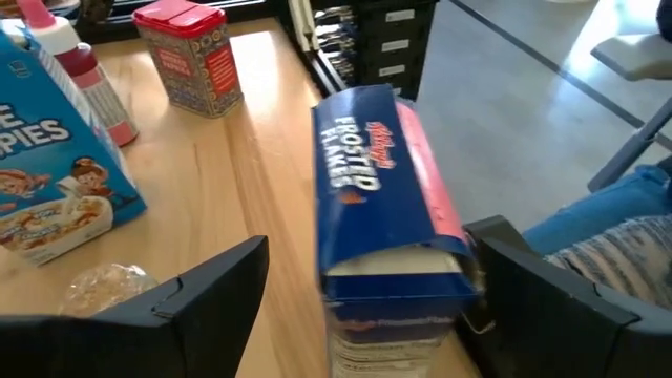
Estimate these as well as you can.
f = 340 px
The gripper needs to line up with the blue cereal box at (397, 289); what side-to-side move does that take (meters)? right 0.003
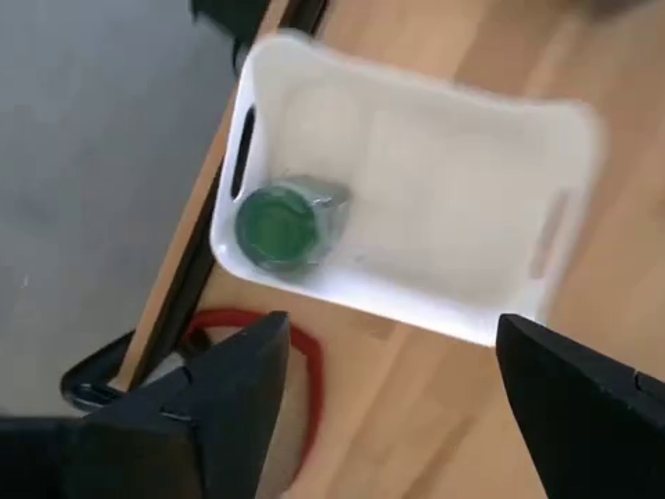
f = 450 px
The gripper needs to line up with the green-capped oregano jar; what side-to-side move does that take (meters)? left 0.042
